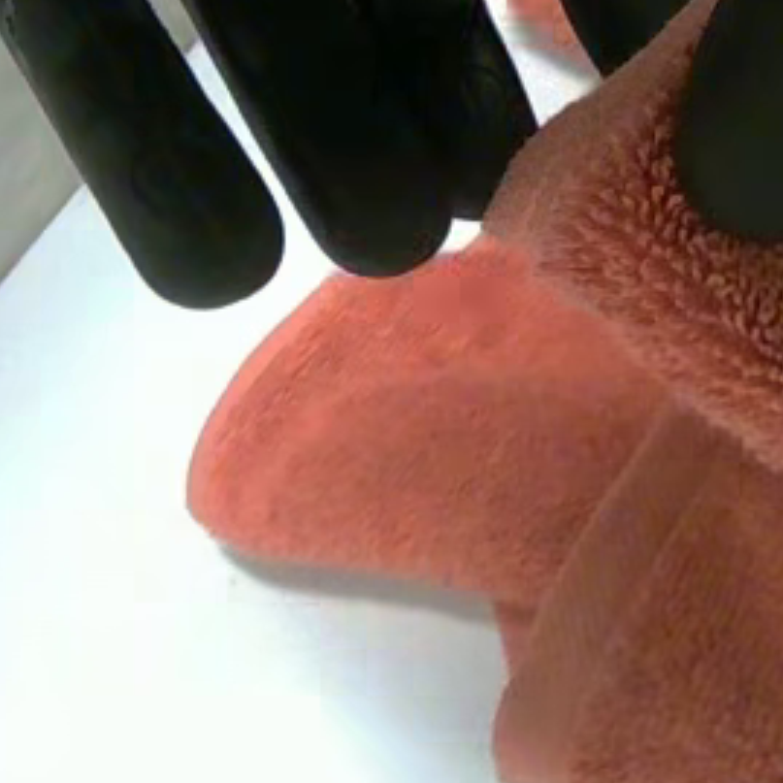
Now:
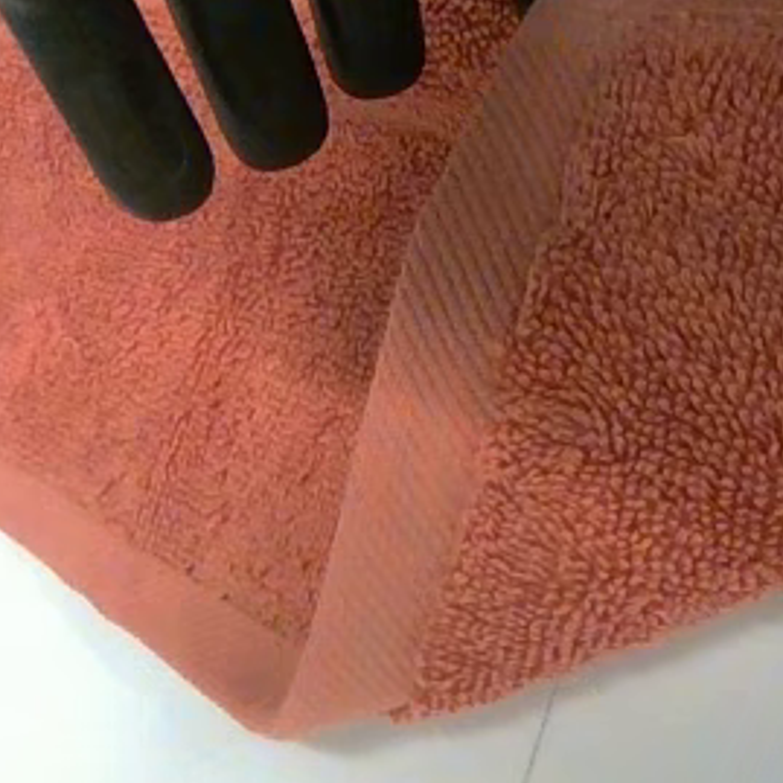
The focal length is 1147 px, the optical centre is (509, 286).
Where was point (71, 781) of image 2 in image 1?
out of view
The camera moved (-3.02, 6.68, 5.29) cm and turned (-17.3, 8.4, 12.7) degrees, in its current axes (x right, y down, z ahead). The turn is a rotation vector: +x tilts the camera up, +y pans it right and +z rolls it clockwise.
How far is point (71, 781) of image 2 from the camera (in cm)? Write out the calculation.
Match in image 1: out of view, so can't triangulate
Depth ≈ 23.2 cm
